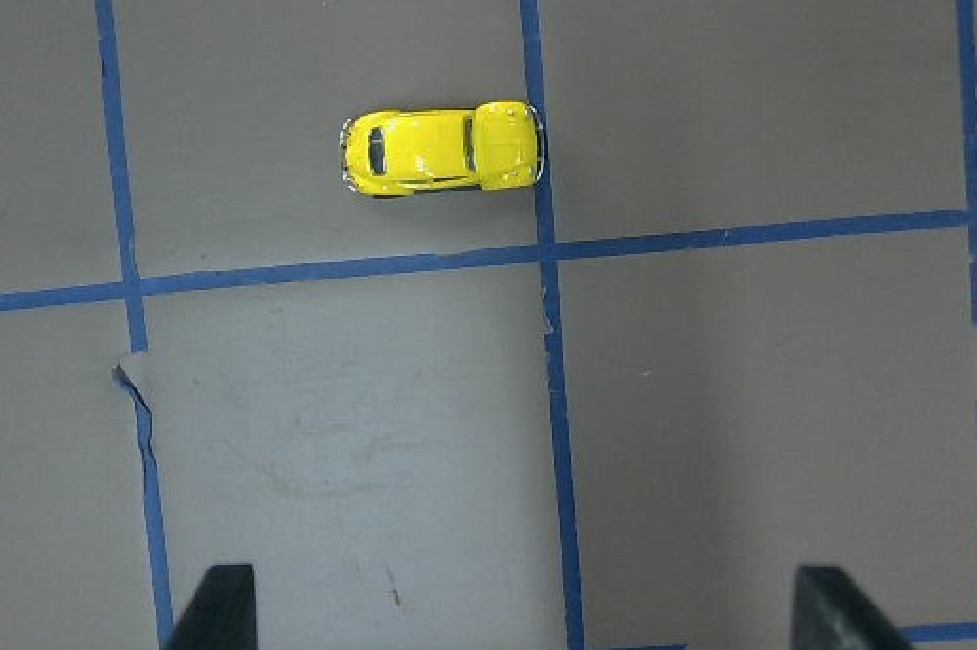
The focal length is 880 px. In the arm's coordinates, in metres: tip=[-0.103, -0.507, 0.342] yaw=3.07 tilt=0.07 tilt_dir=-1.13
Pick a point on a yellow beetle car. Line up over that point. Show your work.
Yellow beetle car: pixel (399, 154)
Where the gripper would land: (492, 343)
Error right in the image: about -0.048 m
Error up in the image: about 0.106 m
Image right, in the arm's axes = (cos(yaw), sin(yaw)) = (cos(3.07), sin(3.07)) = (-0.997, 0.072)
Image up, in the arm's axes = (-sin(yaw), cos(yaw)) = (-0.072, -0.997)
Move = error right * image right + error up * image up = -0.048 * (-0.997, 0.072) + 0.106 * (-0.072, -0.997) = (0.040, -0.109) m
New position = tip + move = (-0.103, -0.507) + (0.040, -0.109) = (-0.063, -0.616) m
Distance to move = sqrt(0.040^2 + (-0.109)^2) = 0.116 m
Lined up to begin with (within 0.02 m)? 0.116 >= 0.02, so no
